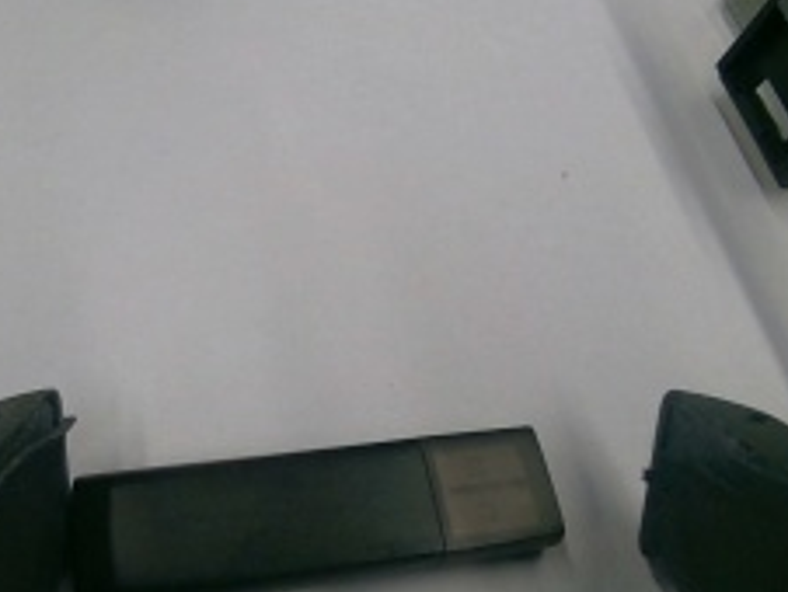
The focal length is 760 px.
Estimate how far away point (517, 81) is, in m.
0.139
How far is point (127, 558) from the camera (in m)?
0.092
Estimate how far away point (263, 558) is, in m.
0.092
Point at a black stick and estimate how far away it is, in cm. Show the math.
Location: (315, 520)
Opposite edges: (76, 549), (548, 478)
Size in the image = √((548 - 76)² + (549 - 478)²) = 477 px
True size ≈ 6.0 cm
Distance = focal length × true size / size in the image = 760 × 6.0 / 477 = 9.6 cm
